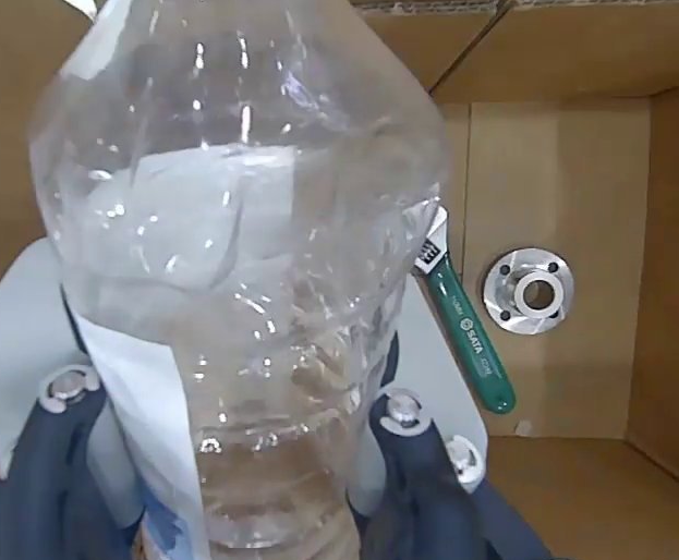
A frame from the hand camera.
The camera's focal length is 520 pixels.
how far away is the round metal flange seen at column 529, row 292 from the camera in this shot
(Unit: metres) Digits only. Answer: 0.336
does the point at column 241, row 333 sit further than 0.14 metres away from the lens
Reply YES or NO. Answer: NO
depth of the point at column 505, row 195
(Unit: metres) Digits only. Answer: 0.337
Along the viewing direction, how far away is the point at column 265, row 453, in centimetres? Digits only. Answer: 9.3
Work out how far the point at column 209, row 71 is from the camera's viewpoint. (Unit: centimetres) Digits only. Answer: 7.1
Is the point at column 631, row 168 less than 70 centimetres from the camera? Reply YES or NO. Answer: YES
